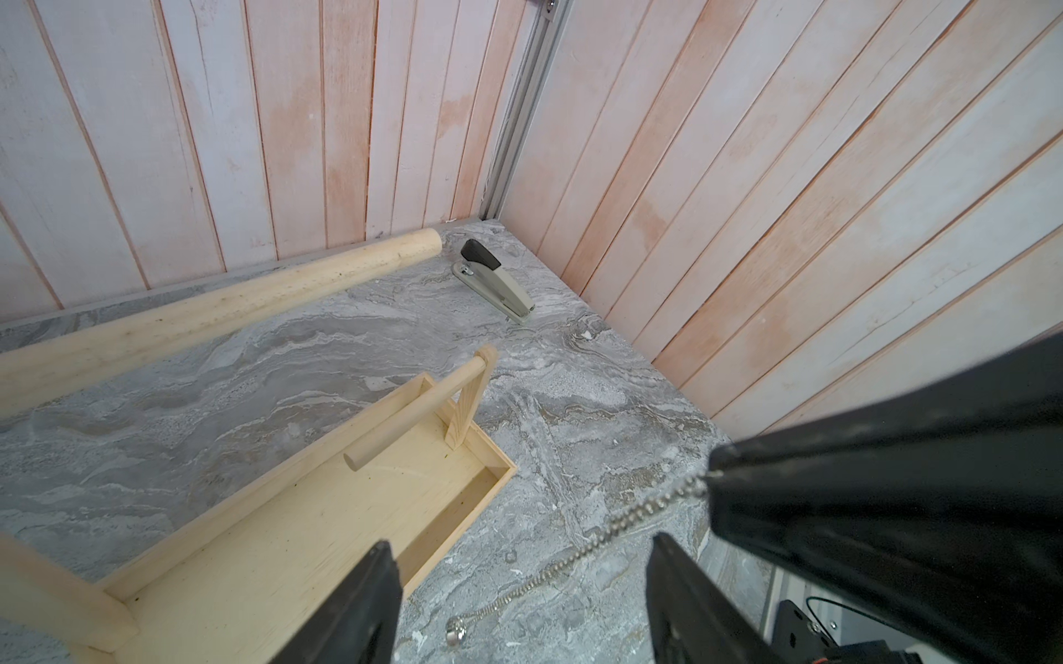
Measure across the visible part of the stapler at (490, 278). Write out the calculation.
Actual span ≈ 14.1 cm
Opposite edges: (460, 253), (530, 311)
Apparent span = √((530 − 460)² + (311 − 253)²) = 91 px
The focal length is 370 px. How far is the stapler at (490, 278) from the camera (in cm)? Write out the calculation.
Distance from the camera = focal length × actual span / apparent span = 370 × 14.1 / 91 = 57.3 cm
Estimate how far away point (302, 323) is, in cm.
45.3
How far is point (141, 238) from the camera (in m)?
0.388
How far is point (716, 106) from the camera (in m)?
0.516
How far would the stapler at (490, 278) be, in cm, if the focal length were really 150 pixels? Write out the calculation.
Distance from the camera = focal length × actual span / apparent span = 150 × 14.1 / 91 = 23.2 cm
